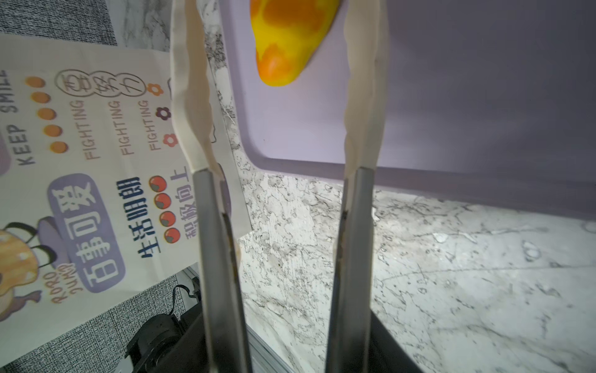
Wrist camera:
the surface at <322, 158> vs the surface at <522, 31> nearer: surface at <522, 31>
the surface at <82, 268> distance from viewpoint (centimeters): 17
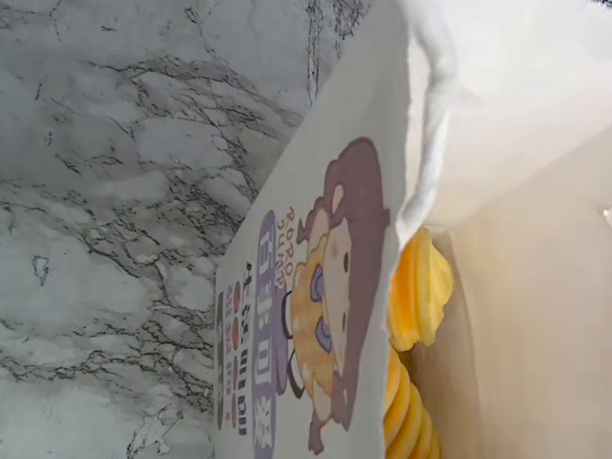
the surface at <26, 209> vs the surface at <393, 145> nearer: surface at <393, 145>
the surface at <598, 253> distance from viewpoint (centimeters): 17
